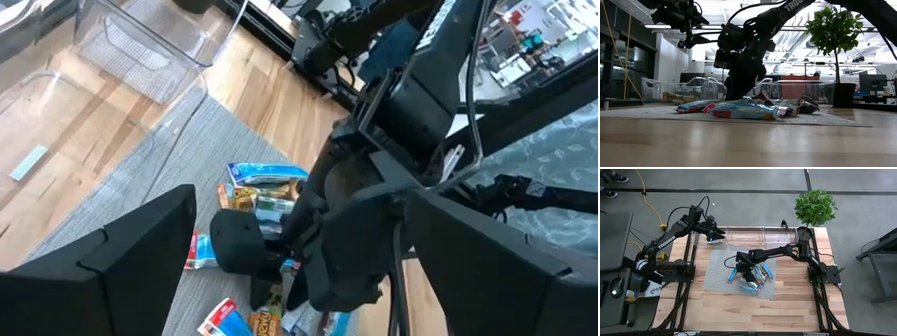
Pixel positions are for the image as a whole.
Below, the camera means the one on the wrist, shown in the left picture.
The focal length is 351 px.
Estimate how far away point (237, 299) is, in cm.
37.7
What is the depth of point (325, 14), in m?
0.861
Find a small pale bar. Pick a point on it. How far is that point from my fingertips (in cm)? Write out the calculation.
Where the fingertips would meet: at (309, 205), depth: about 11.0 cm
Small pale bar: at (28, 163), depth: about 32.0 cm
Forward = object depth - fingertip depth = 32.0 - 11.0 = 21.0 cm
Right of the fingertips: about -23.9 cm
Down from the fingertips: about -0.1 cm
Total distance = sqrt(forward^2 + right^2 + down^2) = sqrt(21.0^2 + (-23.9)^2 + (-0.1)^2) = 31.8 cm
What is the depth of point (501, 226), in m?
0.078
